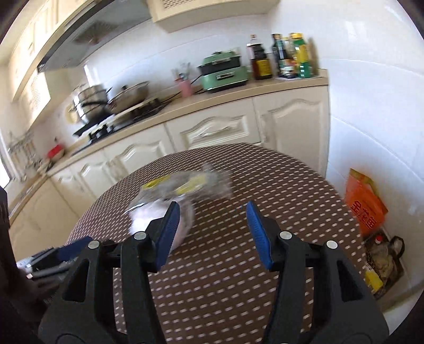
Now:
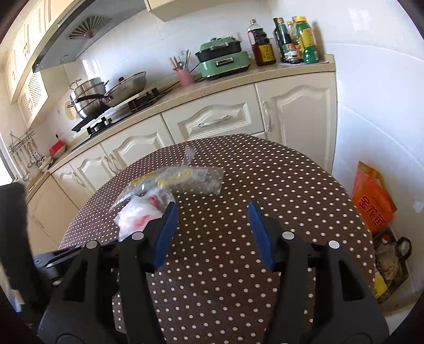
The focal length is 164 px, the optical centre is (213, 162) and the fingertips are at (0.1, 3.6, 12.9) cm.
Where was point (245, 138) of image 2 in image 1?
[246, 146]
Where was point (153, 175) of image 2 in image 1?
[165, 181]
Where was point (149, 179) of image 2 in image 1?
[162, 185]
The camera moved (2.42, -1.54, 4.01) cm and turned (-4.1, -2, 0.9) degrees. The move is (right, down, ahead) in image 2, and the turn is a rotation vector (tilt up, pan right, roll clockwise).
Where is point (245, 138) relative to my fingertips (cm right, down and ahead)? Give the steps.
In image 1: (246, 146)
Lens distortion: small
Without the rotation = (246, 146) rotated by (4.1, 2, -0.9) degrees = (252, 133)
Parallax in x = 252 − 245 = 7 px, too small to triangulate
Depth ≈ 33.0 cm
Right of the camera ≈ 6.6 cm
Down from the camera ≈ -4.9 cm
From the fingertips = (right, down, depth) − fingertips = (6.6, -4.9, 33.0) − (0.1, 3.6, 12.9) = (6.5, -8.5, 20.1) cm
Would closing now pinch that exact spot? no
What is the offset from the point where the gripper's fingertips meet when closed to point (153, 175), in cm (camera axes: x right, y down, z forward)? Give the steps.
In image 1: (165, 181)
Lens distortion: too large to triangulate
Depth ≈ 26.2 cm
Right of the camera ≈ -10.1 cm
Down from the camera ≈ 2.1 cm
From the fingertips = (right, down, depth) − fingertips = (-10.1, 2.1, 26.2) − (0.1, 3.6, 12.9) = (-10.2, -1.5, 13.3) cm
Would closing now pinch that exact spot? no
